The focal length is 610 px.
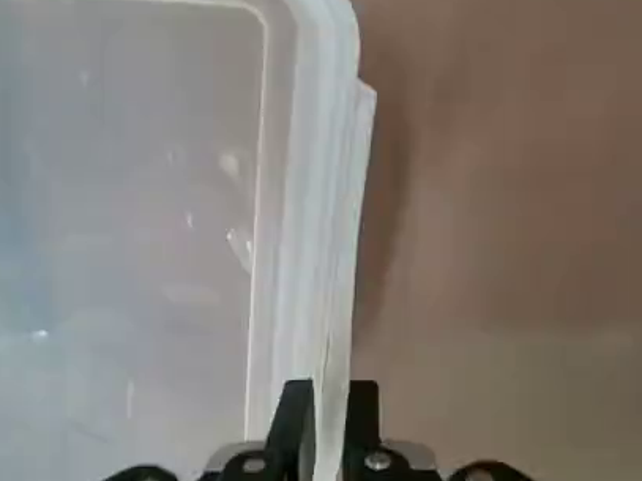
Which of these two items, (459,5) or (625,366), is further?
(625,366)

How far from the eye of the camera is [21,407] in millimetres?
278

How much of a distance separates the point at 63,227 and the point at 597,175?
0.670 feet

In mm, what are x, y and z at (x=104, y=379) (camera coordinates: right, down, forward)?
(-91, 58, 272)

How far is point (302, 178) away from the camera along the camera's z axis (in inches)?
5.98

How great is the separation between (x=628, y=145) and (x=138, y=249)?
0.192 metres

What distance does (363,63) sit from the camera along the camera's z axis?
207 millimetres

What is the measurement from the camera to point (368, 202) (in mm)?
232

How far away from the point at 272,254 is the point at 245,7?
95 mm

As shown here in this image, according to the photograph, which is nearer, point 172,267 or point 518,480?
point 518,480

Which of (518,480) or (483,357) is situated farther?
(483,357)

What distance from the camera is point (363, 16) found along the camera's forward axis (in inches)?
7.86

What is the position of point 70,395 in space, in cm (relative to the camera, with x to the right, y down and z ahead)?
(-10.7, 6.6, 27.5)

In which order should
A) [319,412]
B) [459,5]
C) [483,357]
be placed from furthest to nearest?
[483,357]
[459,5]
[319,412]

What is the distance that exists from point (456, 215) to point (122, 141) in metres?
0.127

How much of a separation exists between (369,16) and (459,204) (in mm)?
79

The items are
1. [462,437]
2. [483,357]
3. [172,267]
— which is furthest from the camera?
[462,437]

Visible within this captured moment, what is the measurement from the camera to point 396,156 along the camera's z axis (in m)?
0.223

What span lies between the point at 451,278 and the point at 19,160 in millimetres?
169

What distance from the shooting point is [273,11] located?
197mm

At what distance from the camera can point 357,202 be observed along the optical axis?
0.519ft

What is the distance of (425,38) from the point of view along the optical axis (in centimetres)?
20.3

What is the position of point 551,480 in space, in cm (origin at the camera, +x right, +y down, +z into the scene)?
(11.5, 11.9, 30.5)
